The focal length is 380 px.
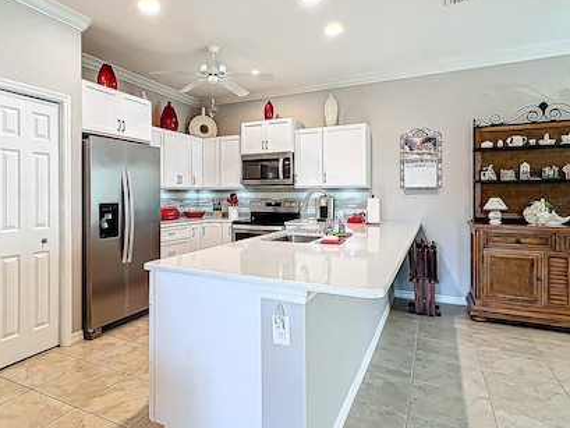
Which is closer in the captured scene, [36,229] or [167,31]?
[36,229]

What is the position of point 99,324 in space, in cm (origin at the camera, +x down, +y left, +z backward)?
(95, 162, -312)

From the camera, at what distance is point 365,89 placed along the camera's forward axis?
4.74 meters

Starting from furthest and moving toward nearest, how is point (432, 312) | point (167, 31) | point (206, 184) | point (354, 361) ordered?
1. point (206, 184)
2. point (432, 312)
3. point (167, 31)
4. point (354, 361)

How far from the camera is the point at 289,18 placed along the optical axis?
3078 mm

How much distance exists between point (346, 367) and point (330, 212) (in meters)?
2.33

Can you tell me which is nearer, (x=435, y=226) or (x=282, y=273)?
(x=282, y=273)

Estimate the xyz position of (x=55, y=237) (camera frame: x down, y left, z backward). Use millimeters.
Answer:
(186, 1836, -2781)

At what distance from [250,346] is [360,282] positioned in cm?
56

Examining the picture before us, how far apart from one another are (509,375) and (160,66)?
4240mm

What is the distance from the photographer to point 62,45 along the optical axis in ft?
8.93

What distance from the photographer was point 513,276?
12.6 feet

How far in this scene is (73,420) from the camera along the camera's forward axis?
6.58 ft

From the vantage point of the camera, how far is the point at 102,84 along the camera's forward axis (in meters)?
3.39

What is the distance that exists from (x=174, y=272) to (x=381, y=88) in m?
3.81

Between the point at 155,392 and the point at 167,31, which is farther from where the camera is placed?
the point at 167,31

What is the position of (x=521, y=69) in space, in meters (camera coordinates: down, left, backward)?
(-1.52, -2.41, -4.16)

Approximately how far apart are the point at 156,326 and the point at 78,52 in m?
2.43

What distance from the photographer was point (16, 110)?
246 cm

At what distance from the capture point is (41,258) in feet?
8.83

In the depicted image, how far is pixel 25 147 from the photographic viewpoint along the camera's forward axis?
2536 mm

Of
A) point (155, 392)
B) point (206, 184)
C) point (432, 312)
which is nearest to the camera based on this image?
point (155, 392)

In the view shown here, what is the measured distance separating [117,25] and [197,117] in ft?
7.35
